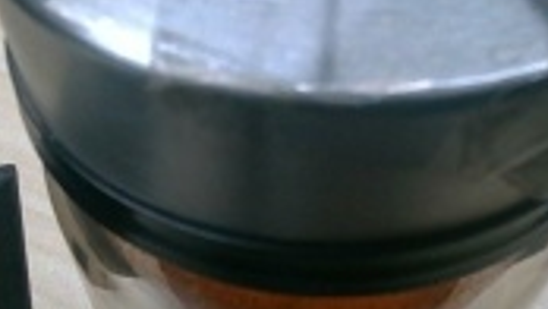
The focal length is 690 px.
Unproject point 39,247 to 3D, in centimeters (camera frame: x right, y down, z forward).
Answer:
(-6.4, 2.5, 18.8)

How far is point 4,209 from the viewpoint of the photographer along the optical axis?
3.31 inches

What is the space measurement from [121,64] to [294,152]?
0.01m

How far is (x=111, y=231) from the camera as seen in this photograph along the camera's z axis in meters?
0.07

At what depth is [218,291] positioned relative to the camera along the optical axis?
65 millimetres

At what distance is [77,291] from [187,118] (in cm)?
14.3

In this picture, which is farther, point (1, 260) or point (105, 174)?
point (1, 260)

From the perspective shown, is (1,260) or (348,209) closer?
(348,209)

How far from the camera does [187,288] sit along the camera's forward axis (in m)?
0.07

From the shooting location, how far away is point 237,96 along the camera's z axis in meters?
0.05

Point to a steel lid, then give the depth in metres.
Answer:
[335,83], 0.046 metres

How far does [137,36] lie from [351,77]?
0.02 m

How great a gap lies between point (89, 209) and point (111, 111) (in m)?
0.02

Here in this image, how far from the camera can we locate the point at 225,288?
0.06 m

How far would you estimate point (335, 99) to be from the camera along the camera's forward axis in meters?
0.05

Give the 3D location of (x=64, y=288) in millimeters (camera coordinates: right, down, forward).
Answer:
(-54, 35, 180)

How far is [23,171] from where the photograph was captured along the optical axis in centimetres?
20.5
